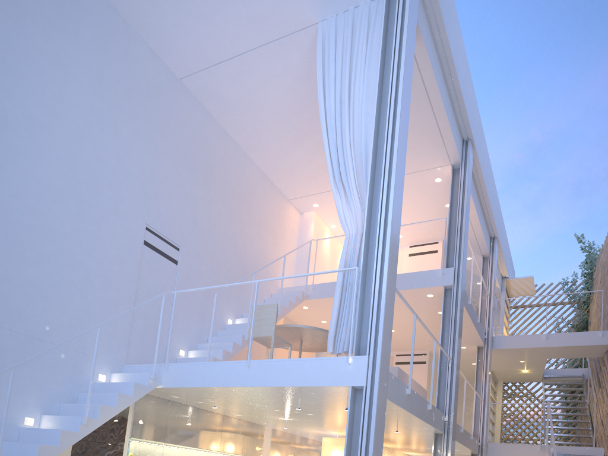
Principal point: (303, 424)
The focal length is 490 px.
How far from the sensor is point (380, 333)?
2566mm

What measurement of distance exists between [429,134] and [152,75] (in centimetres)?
226

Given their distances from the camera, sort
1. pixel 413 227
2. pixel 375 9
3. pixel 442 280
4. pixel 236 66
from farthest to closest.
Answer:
pixel 413 227, pixel 442 280, pixel 236 66, pixel 375 9

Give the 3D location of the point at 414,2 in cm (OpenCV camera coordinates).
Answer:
(65, -248, 288)

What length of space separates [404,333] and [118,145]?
356 centimetres

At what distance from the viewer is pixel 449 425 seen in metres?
4.19

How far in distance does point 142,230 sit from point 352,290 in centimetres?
175

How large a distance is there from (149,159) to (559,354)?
5.04m

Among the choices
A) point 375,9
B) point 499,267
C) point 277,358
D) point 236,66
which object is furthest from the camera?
point 499,267

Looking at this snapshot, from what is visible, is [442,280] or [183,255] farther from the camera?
[442,280]

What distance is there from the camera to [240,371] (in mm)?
2966

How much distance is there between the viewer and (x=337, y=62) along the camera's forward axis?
3.10 meters

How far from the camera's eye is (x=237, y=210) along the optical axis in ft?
14.9

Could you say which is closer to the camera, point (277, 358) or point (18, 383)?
point (18, 383)

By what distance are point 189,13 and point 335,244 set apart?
3.03 meters

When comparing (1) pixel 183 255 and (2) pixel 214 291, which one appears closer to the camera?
(1) pixel 183 255

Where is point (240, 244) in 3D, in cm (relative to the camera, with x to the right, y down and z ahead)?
(-60, -169, 460)

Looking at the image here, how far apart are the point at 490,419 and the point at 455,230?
138 inches

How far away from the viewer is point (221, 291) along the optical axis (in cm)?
376

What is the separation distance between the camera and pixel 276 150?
4.56m

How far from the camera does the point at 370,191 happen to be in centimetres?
276

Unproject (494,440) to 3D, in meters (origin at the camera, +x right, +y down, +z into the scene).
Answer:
(2.93, 0.24, 7.53)

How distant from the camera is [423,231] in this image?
5719mm
